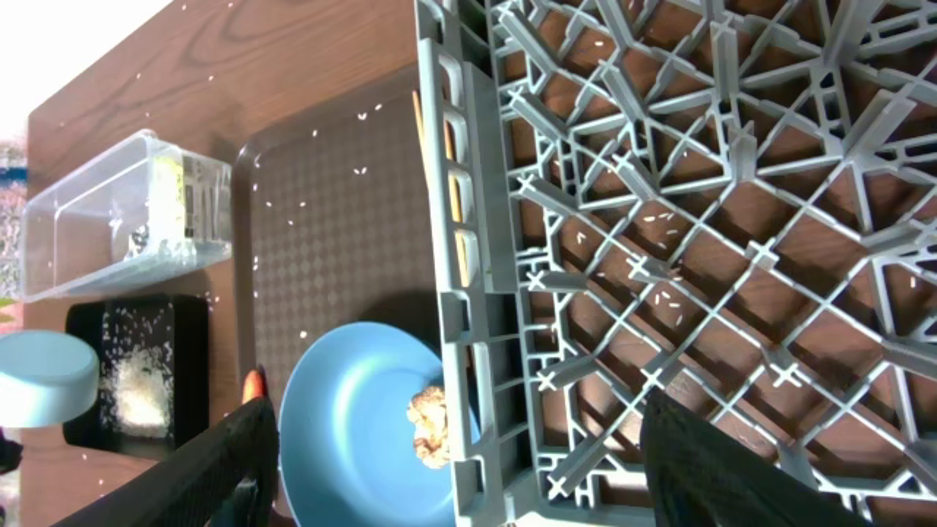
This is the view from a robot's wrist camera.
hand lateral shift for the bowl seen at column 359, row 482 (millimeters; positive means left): 93
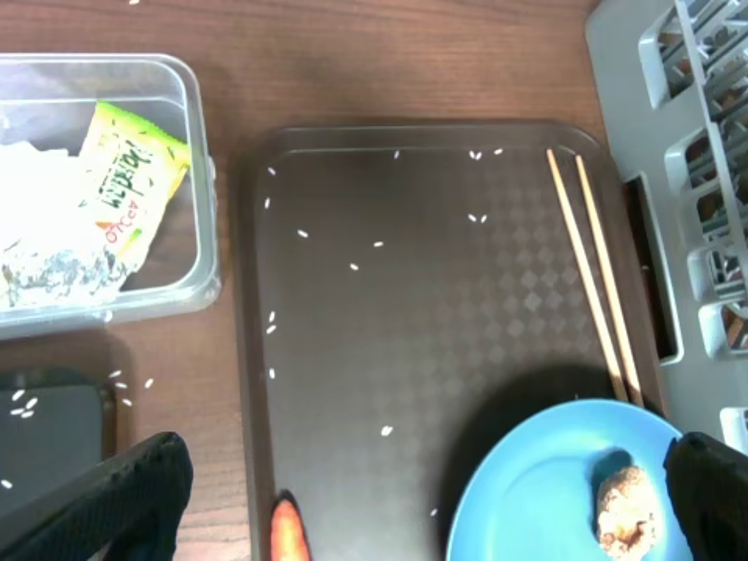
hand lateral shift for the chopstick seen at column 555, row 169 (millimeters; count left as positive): -99
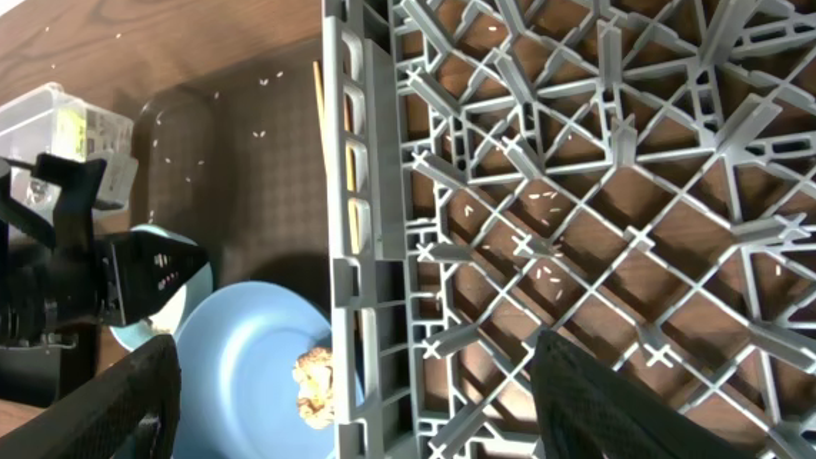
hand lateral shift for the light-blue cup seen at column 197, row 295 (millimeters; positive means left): 152
